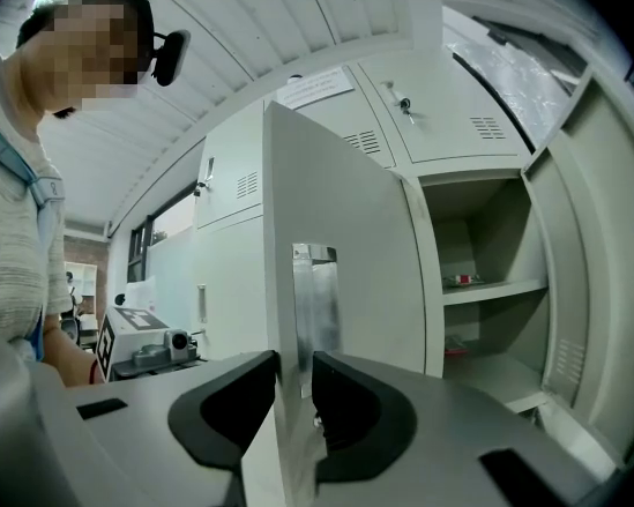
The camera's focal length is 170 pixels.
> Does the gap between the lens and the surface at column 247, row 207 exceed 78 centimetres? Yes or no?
No.
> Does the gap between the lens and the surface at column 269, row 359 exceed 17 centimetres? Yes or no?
No.
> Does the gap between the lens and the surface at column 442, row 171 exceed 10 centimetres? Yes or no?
Yes.
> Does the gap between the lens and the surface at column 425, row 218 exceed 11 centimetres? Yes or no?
Yes.
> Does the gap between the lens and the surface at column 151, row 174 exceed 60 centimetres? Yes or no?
Yes.
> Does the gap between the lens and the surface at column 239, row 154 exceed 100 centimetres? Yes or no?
No.
